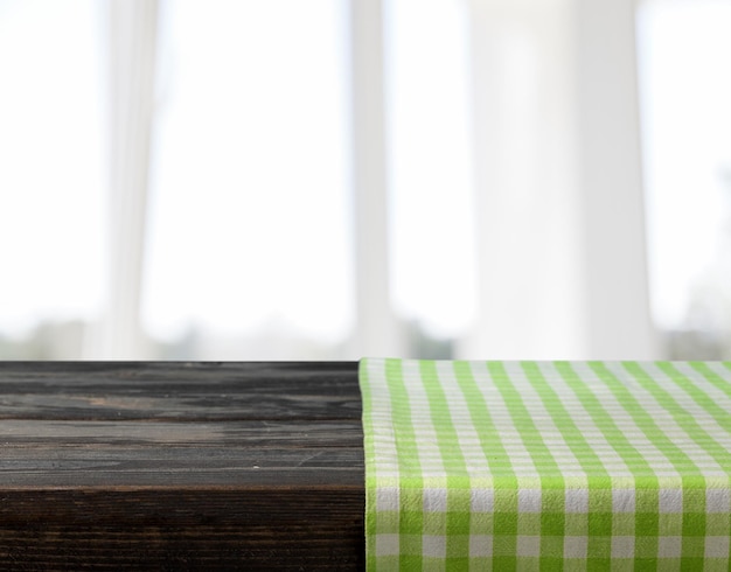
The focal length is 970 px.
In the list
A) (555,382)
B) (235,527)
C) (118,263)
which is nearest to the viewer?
(235,527)

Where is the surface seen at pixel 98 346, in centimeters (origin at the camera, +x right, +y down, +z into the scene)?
(-77, 17, 278)

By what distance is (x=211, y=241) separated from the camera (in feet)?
9.06

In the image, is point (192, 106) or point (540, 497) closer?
point (540, 497)

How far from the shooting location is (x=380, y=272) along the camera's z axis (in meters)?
2.79

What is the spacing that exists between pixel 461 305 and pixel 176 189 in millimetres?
899

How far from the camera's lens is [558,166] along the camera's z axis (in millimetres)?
2871

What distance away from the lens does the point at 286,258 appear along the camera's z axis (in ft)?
9.07

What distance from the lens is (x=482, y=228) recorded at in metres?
2.86

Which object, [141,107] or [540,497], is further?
[141,107]

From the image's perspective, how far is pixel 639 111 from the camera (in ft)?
9.11

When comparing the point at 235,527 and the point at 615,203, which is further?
the point at 615,203

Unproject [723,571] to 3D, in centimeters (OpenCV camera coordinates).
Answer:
(19, 15, 50)

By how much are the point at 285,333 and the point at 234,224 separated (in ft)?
1.16

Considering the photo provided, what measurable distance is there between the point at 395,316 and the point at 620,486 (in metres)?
2.33

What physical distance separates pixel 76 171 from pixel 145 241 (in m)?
0.28

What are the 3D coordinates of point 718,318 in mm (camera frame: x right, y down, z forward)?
(1054, 96, 2881)

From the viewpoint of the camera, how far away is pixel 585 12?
2.83m

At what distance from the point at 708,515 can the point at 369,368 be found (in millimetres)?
295

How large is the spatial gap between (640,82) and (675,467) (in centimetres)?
247

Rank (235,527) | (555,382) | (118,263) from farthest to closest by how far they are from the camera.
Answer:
(118,263), (555,382), (235,527)

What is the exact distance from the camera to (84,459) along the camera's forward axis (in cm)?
53

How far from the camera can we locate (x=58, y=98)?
2.75 m
